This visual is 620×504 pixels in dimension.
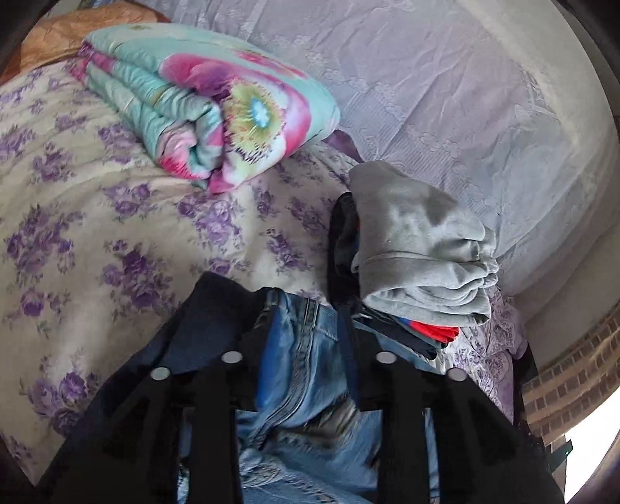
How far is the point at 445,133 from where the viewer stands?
457mm

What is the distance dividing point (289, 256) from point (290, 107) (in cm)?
18.7

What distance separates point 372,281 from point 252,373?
0.156m

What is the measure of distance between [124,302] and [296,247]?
200 millimetres

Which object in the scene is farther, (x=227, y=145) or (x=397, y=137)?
(x=397, y=137)

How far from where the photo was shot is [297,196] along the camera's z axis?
0.356 metres

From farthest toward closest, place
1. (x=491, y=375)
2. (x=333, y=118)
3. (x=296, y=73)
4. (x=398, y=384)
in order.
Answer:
1. (x=491, y=375)
2. (x=333, y=118)
3. (x=296, y=73)
4. (x=398, y=384)

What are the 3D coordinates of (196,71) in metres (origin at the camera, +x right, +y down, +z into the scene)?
(-0.111, -0.181, 0.165)

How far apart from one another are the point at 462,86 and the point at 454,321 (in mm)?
539

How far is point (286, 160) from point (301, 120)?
114 mm

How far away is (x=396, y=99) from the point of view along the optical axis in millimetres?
453

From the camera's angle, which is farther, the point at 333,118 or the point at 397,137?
the point at 397,137

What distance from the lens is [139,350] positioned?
10.8 centimetres

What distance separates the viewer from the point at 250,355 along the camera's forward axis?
0.078 m

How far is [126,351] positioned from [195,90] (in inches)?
9.21

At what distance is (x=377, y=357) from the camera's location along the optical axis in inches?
3.00

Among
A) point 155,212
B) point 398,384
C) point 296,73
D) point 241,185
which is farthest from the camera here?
point 296,73

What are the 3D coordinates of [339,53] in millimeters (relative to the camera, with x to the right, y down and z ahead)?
(75, -471, 408)

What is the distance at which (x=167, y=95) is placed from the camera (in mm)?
176

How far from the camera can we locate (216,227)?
0.204m

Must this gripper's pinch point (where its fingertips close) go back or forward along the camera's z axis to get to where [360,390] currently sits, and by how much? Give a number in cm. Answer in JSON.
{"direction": "back", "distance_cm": 6.5}

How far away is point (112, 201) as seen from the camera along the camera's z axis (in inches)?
5.59

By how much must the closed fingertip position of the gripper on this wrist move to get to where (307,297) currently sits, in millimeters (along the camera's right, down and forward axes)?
(0, 11, 118)

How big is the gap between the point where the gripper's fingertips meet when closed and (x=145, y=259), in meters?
0.119

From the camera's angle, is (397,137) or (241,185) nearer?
(241,185)

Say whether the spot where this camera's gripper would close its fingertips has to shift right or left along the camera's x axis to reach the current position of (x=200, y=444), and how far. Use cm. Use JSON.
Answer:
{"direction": "left", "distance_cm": 2.6}

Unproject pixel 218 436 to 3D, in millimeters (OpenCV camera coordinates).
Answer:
(-22, 45, 43)
